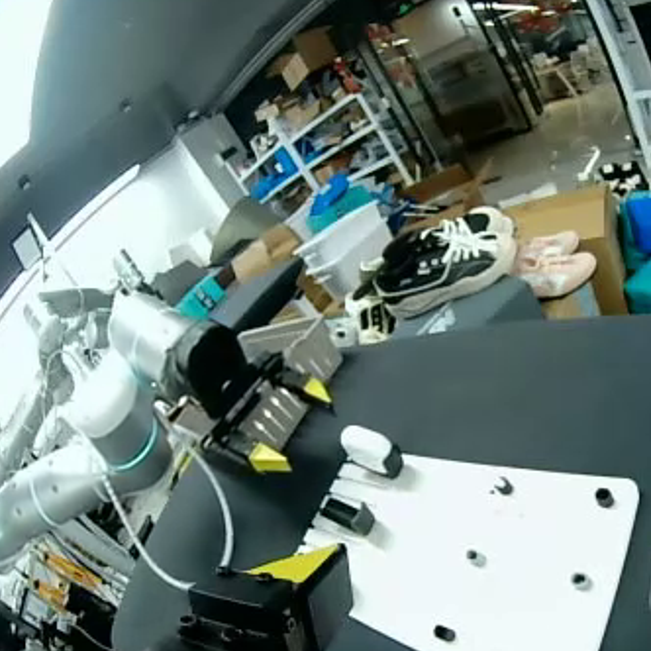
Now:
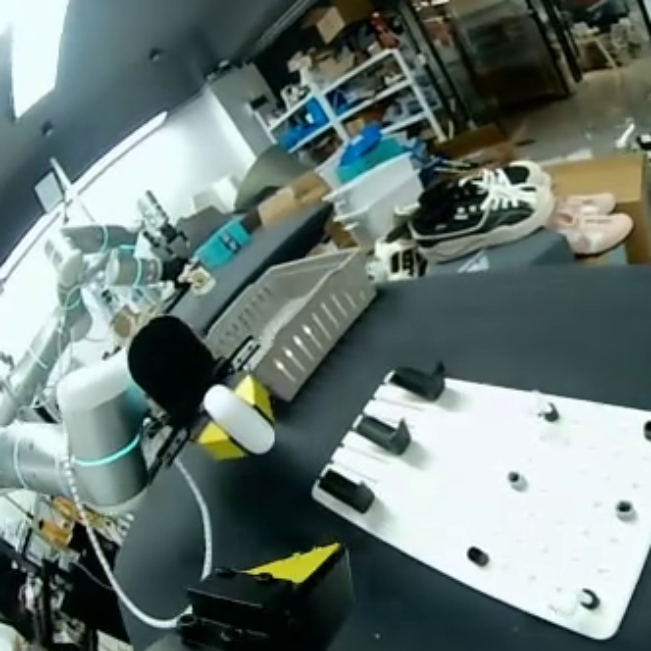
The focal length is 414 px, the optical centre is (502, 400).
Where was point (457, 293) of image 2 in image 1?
[418, 359]
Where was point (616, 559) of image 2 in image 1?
[576, 630]
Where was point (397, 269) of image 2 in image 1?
[366, 326]
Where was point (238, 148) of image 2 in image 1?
[211, 200]
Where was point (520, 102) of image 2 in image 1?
[485, 139]
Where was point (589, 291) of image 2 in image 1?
[544, 350]
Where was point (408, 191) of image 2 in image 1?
[376, 241]
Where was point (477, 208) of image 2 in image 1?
[439, 261]
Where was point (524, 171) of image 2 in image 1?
[484, 218]
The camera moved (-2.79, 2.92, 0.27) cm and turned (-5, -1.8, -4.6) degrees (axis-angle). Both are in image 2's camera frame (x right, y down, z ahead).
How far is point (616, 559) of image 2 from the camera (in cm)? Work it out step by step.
Same point in image 1: (576, 630)
Lens distortion: too large to triangulate
Depth by eye ≈ 22.9 cm
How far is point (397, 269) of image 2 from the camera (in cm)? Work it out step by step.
Same point in image 1: (366, 326)
Lens distortion: too large to triangulate
Depth by eye ≈ 95.6 cm
